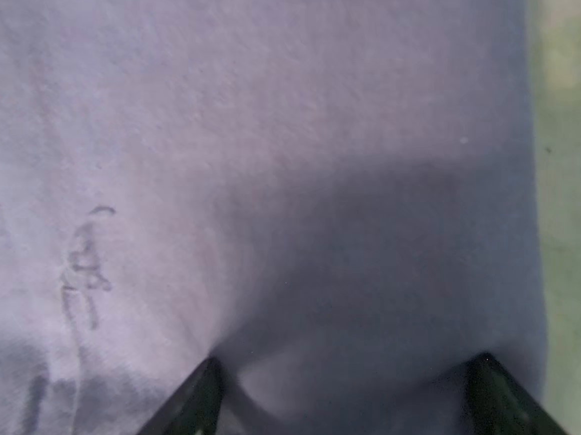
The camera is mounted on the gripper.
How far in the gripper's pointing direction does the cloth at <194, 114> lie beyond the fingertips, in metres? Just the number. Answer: 0.017
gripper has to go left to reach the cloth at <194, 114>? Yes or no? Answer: yes
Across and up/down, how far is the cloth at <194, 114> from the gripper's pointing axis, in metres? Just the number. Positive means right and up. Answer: [-0.033, 0.064]
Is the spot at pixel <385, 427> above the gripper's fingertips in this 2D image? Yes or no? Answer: no
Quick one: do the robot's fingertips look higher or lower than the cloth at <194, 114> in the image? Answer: lower
